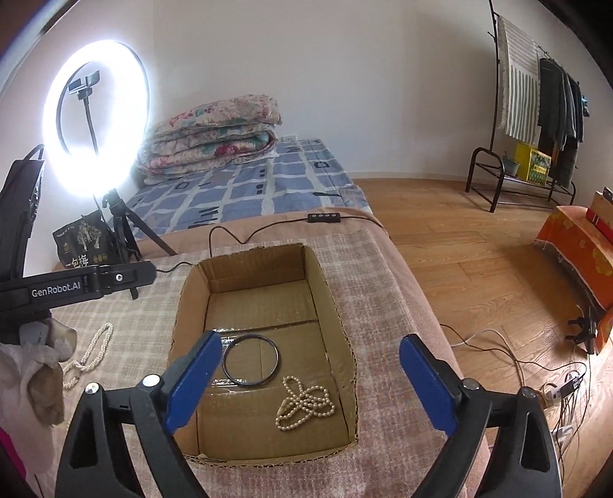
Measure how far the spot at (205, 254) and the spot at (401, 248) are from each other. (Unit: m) 0.781 m.
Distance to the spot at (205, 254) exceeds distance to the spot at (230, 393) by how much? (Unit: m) 0.208 m.
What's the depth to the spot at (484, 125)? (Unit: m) 1.238 m.
